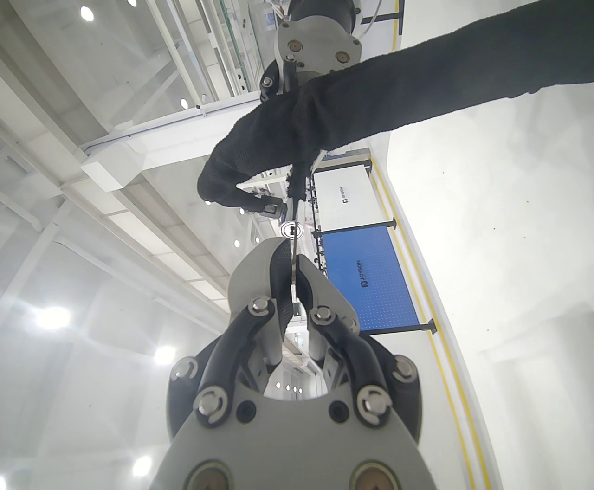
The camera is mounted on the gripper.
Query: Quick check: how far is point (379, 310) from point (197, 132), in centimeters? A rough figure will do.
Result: distance from point (379, 310) to point (197, 132) is roughly 441 centimeters
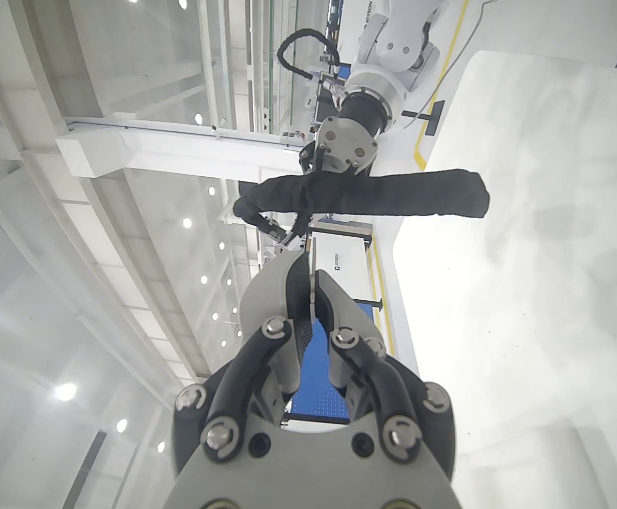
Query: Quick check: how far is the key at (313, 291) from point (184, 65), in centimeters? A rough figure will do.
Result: distance from the key at (313, 291) to point (184, 65) is roughly 580 centimeters
